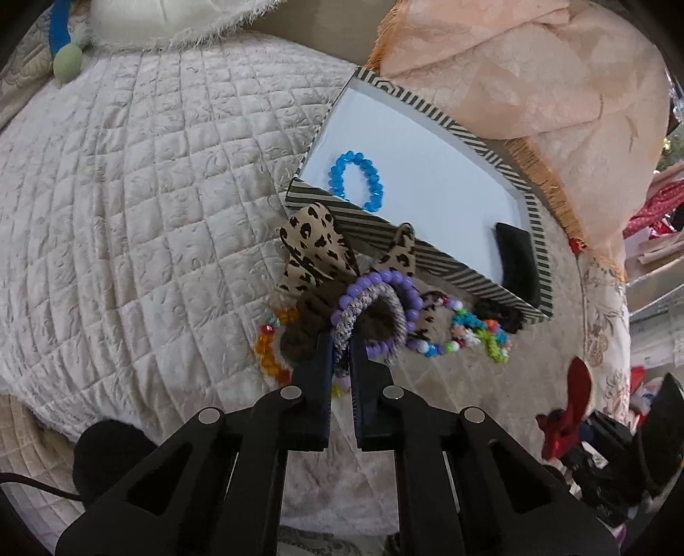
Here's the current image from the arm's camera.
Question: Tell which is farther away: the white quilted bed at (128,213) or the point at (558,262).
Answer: the point at (558,262)

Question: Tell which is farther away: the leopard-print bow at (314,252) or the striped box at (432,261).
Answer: the striped box

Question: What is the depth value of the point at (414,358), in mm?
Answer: around 194 millimetres

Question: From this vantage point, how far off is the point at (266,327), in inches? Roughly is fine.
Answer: around 6 inches

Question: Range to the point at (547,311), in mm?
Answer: around 252 millimetres

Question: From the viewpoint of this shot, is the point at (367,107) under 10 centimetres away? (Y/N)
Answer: N

